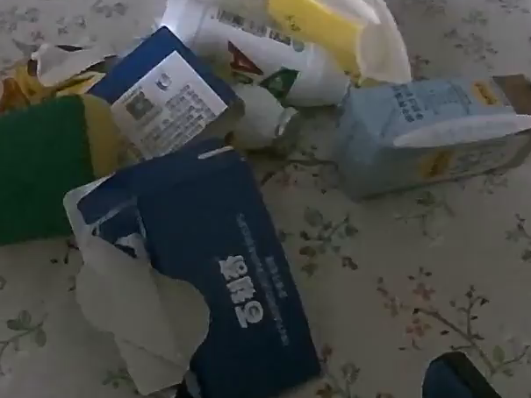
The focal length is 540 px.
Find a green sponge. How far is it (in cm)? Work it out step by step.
Location: (13, 167)
Endpoints: (23, 109), (44, 237)
Size in the image = sqrt((44 - 23)**2 + (237 - 109)**2) = 130 px
Physical size ~ 5.5 cm
Distance from the camera = focal length * physical size / size in the image = 540 * 5.5 / 130 = 22.8 cm
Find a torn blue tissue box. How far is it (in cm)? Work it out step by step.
Location: (189, 278)
Endpoints: (96, 324), (282, 250)
Size in the image = sqrt((282 - 96)**2 + (324 - 250)**2) = 200 px
Physical size ~ 7.6 cm
Distance from the camera = focal length * physical size / size in the image = 540 * 7.6 / 200 = 20.5 cm
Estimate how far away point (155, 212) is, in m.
0.19
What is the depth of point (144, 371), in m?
0.20
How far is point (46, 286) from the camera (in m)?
0.24
